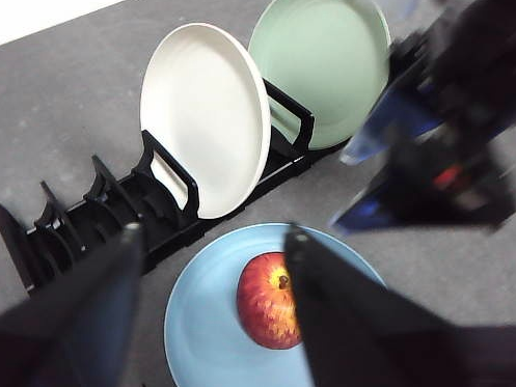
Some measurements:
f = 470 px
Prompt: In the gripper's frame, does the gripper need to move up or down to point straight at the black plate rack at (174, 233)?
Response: down

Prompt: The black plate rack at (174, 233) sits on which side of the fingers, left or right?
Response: left

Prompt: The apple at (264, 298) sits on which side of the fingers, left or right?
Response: right

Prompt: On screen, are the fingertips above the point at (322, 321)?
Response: yep

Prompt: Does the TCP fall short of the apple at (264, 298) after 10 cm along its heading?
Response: yep

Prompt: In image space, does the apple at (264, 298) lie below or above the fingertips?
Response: below

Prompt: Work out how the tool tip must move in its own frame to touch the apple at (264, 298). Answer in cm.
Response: right 3.9, then down 17.4, then forward 20.2

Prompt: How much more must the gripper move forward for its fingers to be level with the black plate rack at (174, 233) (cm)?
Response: 31.3

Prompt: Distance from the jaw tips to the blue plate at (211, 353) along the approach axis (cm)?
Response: 21.2

